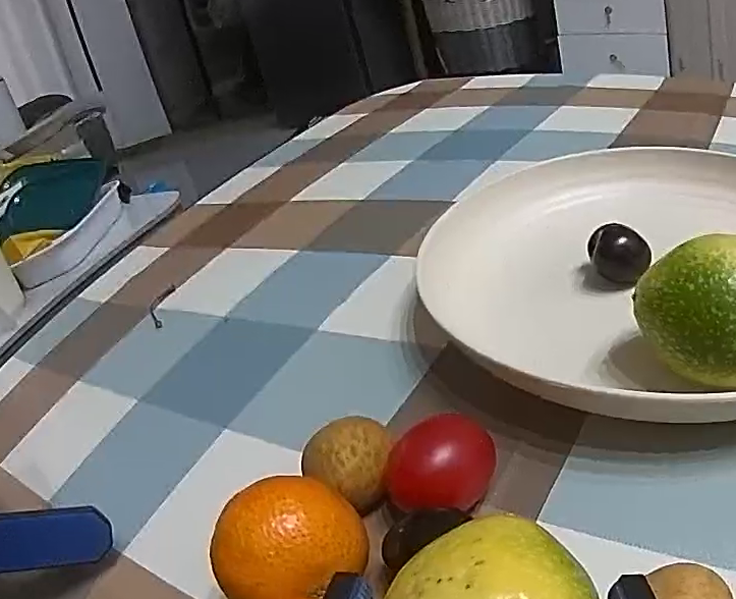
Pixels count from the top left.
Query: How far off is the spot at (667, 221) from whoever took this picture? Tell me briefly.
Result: 0.33 m or so.
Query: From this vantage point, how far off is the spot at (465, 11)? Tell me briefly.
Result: 2.35 m from the camera.
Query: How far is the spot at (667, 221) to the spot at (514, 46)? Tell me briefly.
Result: Best guess: 2.31 m.
